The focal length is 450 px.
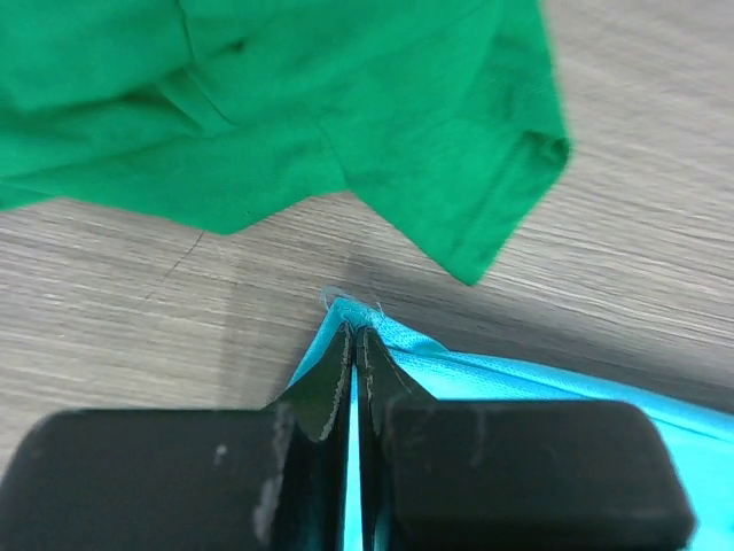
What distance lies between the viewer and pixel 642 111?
0.20 meters

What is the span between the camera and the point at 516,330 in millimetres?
224

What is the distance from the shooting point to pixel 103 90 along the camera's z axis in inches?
5.20

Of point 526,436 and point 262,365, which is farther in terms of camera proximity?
point 262,365

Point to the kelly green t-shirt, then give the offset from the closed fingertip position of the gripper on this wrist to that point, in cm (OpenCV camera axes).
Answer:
(286, 114), offset (-2.4, -7.4, 0.3)

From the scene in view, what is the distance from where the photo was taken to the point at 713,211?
21.9 cm

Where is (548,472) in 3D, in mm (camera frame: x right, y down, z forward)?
(12, 13, 31)

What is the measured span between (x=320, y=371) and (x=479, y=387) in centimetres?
12.6

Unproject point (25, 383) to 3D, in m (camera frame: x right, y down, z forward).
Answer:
(-0.152, 0.047, 0.198)

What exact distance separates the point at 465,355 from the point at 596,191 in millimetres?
98

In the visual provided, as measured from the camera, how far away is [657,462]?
0.102ft

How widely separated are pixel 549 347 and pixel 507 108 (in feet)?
0.40

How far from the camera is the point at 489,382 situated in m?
0.21

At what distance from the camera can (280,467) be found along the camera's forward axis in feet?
0.12

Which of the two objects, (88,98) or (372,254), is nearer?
(88,98)

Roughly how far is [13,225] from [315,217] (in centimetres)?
12.0

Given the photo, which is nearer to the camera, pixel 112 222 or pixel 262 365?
pixel 112 222

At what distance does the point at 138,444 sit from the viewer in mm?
31
